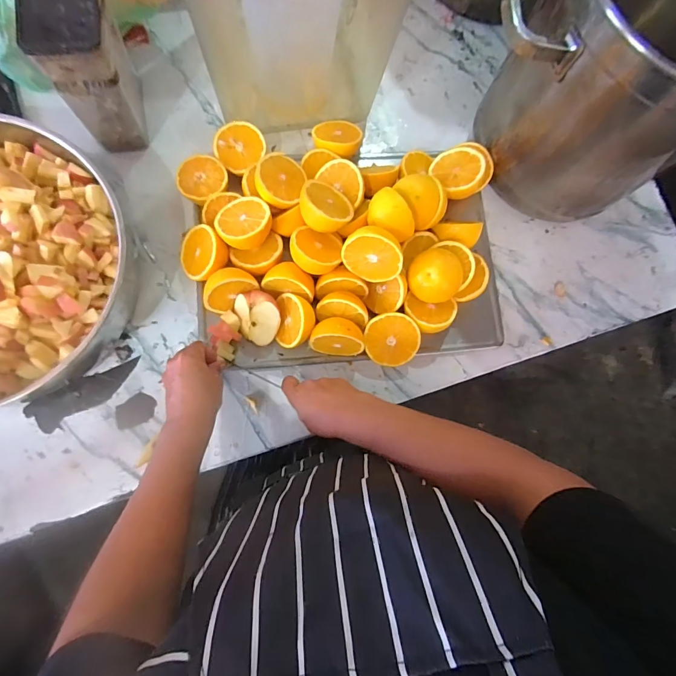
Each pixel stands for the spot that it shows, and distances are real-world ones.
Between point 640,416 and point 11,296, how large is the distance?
1.628 meters

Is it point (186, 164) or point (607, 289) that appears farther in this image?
point (607, 289)

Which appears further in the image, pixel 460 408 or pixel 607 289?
pixel 460 408

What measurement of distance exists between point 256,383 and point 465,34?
2.294 ft

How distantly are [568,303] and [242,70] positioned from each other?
0.614 metres

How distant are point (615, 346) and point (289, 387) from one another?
4.328 feet

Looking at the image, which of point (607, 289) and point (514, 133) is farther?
point (607, 289)

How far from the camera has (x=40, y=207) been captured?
470mm

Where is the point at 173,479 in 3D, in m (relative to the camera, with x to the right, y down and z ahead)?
(-0.165, 0.142, 0.392)

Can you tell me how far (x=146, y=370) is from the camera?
55.2 cm

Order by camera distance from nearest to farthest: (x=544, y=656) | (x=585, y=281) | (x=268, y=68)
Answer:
1. (x=544, y=656)
2. (x=268, y=68)
3. (x=585, y=281)

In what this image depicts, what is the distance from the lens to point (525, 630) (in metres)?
0.172

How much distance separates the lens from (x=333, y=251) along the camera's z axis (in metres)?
0.532

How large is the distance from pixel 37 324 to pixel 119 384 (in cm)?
13.4

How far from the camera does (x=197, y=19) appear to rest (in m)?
0.501

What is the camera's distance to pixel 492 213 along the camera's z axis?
648 millimetres

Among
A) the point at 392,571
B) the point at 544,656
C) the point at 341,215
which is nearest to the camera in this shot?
the point at 544,656

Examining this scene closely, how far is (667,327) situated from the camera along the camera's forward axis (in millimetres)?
1255

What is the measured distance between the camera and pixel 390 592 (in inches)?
8.27

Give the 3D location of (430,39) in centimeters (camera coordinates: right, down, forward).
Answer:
(16.1, -52.1, 68.5)

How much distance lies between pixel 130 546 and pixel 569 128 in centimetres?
68.6

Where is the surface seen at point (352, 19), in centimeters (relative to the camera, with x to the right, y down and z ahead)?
(2.0, -43.0, 52.9)

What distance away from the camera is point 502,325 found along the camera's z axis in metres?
0.614
